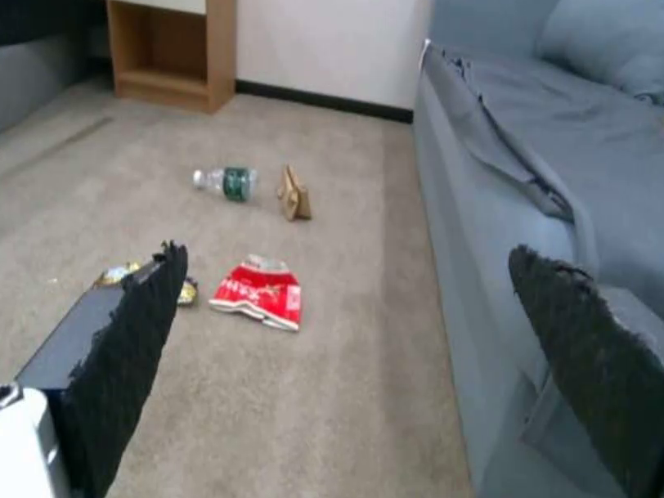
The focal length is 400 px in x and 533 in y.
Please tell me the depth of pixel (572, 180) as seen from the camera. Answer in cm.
Around 45.4 centimetres
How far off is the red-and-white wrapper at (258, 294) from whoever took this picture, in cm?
Around 74.3 centimetres
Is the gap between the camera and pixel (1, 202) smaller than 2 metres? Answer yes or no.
Yes
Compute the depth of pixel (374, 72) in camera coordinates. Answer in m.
Around 1.773 metres
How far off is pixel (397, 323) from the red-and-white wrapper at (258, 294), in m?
Around 0.269 metres
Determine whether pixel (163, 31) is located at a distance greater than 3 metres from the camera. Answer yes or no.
No
